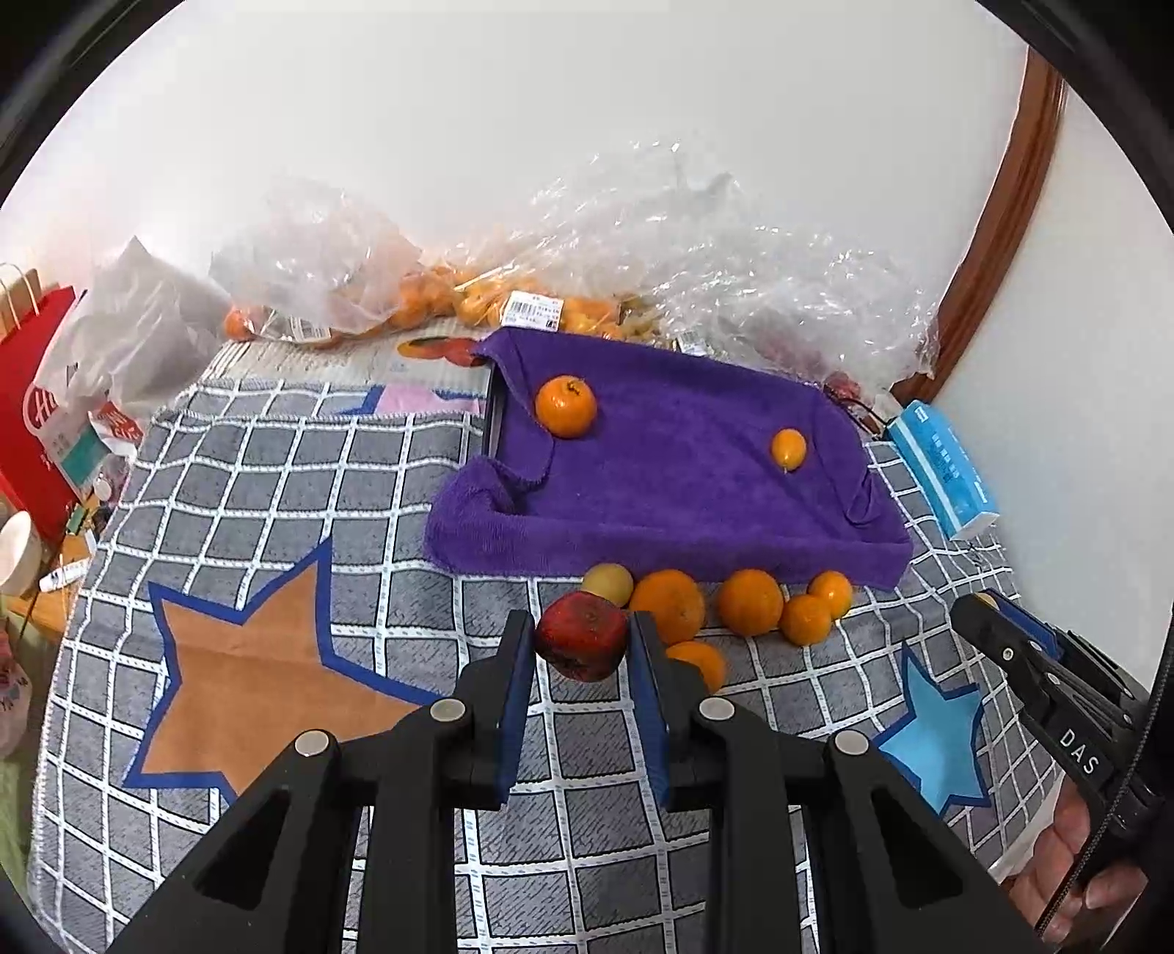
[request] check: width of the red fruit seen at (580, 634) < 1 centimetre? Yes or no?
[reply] no
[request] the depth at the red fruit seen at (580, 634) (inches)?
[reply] about 4.3 inches
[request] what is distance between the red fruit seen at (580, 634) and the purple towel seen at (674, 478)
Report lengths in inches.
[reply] about 8.9 inches
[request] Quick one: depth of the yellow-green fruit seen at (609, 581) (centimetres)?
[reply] about 23.2 centimetres
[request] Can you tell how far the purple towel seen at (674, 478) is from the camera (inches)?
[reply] about 12.6 inches
